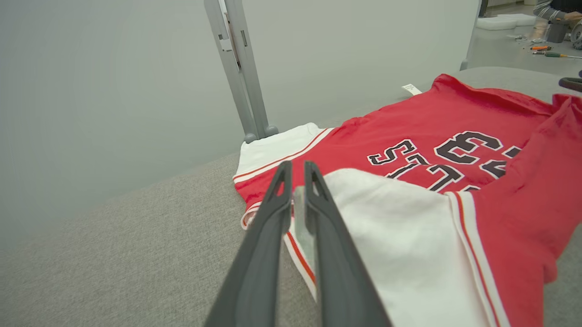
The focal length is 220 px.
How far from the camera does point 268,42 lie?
56.6 centimetres

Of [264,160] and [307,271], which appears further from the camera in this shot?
[264,160]

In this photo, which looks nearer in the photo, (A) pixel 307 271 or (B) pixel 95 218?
(A) pixel 307 271

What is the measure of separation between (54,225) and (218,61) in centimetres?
43.4

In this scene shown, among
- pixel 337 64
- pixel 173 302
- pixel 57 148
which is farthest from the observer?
pixel 337 64

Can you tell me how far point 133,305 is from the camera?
0.543 ft

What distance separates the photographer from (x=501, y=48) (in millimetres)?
1886

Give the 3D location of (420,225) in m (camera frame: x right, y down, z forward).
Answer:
(0.087, 0.046, 0.147)

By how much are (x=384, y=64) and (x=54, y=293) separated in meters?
0.909

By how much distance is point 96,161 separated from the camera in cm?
51.2

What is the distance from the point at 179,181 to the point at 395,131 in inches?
11.93

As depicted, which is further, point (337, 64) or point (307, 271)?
point (337, 64)

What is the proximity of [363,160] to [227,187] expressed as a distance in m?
0.163

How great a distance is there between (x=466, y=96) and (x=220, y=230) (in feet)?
1.354

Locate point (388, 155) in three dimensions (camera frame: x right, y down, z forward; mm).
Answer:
(115, -1, 259)

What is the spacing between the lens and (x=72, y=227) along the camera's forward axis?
261mm

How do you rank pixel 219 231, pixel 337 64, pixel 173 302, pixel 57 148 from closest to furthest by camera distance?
pixel 173 302, pixel 219 231, pixel 57 148, pixel 337 64

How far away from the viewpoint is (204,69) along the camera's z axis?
0.528 m

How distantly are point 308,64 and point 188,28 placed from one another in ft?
1.059

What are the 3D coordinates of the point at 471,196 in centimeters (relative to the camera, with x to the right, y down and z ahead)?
(13.4, 3.0, 16.1)

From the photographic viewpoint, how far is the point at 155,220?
0.241 meters

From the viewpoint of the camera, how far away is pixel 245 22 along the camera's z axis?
52.2cm

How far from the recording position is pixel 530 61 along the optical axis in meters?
1.517
